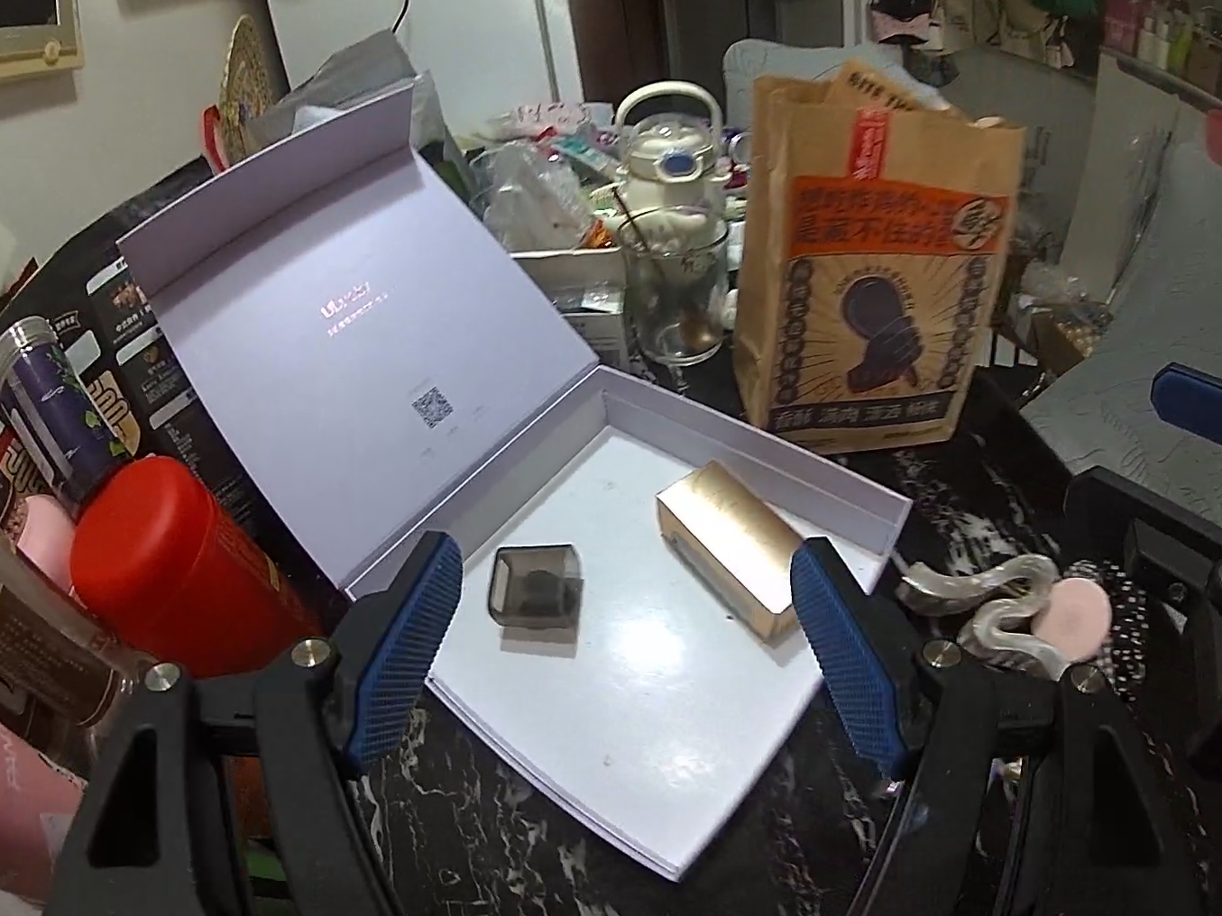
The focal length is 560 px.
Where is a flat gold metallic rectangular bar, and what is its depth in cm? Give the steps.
Position in the image: (727, 545)
Edge pixels: (706, 582), (775, 512)
Size in pixels = √((775 - 706)² + (582 - 512)²) = 98 px
True size ≈ 5.4 cm
Distance = focal length × true size / size in pixels = 560 × 5.4 / 98 = 30.9 cm
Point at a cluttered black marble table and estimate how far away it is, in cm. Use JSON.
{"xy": [478, 841], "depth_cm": 20.5}
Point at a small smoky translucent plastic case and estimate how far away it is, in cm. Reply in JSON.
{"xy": [537, 586], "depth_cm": 27.9}
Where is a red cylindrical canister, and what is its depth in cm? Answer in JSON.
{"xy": [173, 562], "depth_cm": 18.5}
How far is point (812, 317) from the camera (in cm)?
29.6
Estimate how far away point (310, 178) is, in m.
0.310
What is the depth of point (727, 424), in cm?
32.8
